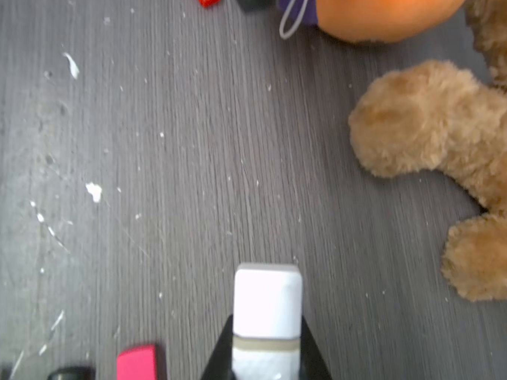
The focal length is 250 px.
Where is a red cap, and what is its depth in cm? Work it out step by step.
Location: (136, 360)
Edge pixels: (117, 374), (156, 374)
Apparent size = 156 − 117 = 39 px
Actual size ≈ 1.9 cm
Distance = focal length × actual size / apparent size = 250 × 1.9 / 39 = 12.2 cm
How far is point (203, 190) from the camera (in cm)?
16.2
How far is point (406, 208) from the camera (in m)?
0.201
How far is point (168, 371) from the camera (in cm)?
13.9
